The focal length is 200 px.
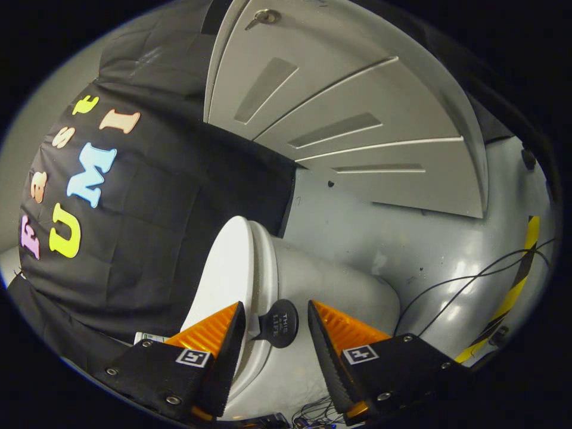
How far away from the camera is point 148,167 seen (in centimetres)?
83.5

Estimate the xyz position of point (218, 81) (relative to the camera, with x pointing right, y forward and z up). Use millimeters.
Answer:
(-80, 179, 193)

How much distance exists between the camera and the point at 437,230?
0.46m

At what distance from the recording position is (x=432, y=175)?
215mm

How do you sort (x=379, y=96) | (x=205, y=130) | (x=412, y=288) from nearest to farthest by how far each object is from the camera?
(x=379, y=96) → (x=412, y=288) → (x=205, y=130)

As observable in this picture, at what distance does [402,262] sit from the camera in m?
0.53

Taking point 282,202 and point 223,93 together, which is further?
point 282,202

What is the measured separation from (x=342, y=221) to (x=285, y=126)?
628mm

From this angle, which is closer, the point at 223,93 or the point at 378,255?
the point at 223,93

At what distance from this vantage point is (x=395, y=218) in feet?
2.00

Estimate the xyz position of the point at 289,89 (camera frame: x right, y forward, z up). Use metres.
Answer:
(0.006, 0.168, 0.154)

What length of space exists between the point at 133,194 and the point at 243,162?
0.68 metres

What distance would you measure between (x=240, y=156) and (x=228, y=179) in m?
0.19

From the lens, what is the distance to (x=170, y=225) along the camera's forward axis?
2.943ft

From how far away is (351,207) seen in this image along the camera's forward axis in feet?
2.65

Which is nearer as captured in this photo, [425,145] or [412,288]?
[425,145]

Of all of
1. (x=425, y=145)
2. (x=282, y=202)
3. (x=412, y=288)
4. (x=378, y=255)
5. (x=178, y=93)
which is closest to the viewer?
(x=425, y=145)

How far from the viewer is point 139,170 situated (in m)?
0.81

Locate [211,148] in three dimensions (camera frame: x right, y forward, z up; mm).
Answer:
(-425, 1020, 449)

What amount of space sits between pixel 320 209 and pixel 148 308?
3.758ft

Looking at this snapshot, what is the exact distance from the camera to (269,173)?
1.22 metres

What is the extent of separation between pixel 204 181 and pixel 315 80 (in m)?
0.99

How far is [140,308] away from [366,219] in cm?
125.6
